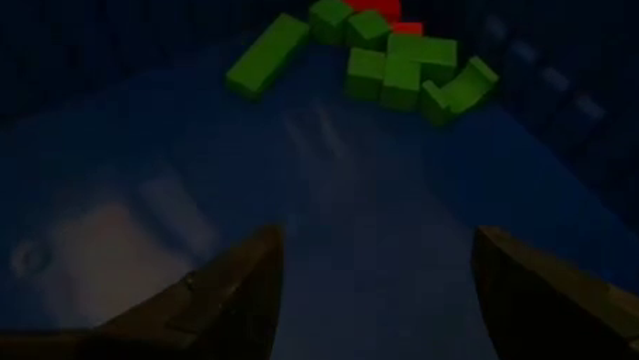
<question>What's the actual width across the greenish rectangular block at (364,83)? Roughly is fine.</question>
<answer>0.03 m</answer>
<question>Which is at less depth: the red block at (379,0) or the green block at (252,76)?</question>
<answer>the green block</answer>
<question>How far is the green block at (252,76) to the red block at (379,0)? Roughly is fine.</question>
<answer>0.15 m</answer>
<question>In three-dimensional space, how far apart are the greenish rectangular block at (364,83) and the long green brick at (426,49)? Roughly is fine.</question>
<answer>0.06 m</answer>
